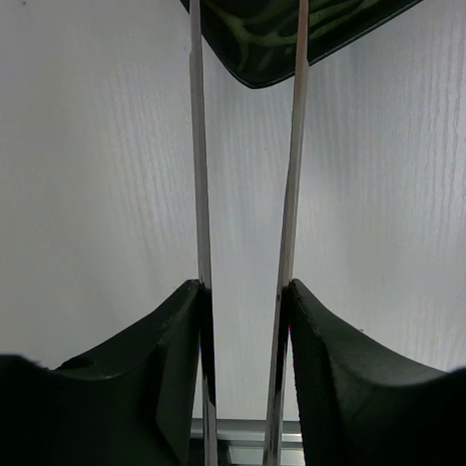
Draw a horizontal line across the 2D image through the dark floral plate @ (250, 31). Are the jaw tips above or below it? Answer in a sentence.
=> In the 2D image, the jaw tips are below the dark floral plate @ (250, 31).
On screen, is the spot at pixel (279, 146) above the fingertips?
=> Yes.
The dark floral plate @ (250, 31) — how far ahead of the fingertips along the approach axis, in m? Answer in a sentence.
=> Along the gripper's pointing direction, the dark floral plate @ (250, 31) lies ahead of the fingertips by 0.100m.
